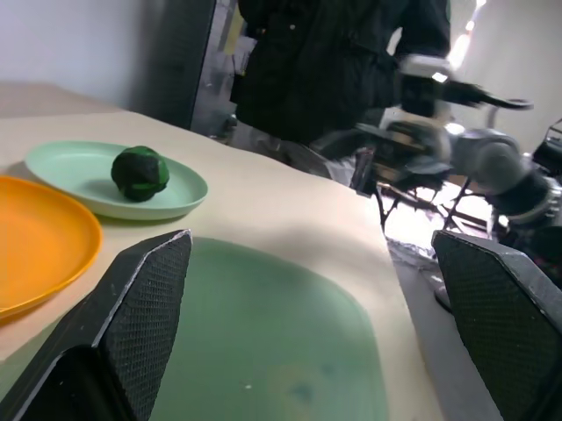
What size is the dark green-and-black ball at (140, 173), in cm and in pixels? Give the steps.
Actual size ≈ 5.7 cm
Edge pixels: (124, 150), (154, 194)
Apparent size = √((154 - 124)² + (194 - 150)²) = 53 px
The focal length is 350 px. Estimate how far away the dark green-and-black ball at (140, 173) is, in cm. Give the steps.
Distance from the camera = focal length · actual size / apparent size = 350 · 5.7 / 53 = 37.6 cm
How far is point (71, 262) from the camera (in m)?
0.254
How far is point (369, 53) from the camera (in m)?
0.892
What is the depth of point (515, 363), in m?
0.067
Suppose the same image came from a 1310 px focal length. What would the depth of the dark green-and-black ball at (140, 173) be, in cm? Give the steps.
Distance from the camera = focal length · actual size / apparent size = 1310 · 5.7 / 53 = 140.9 cm
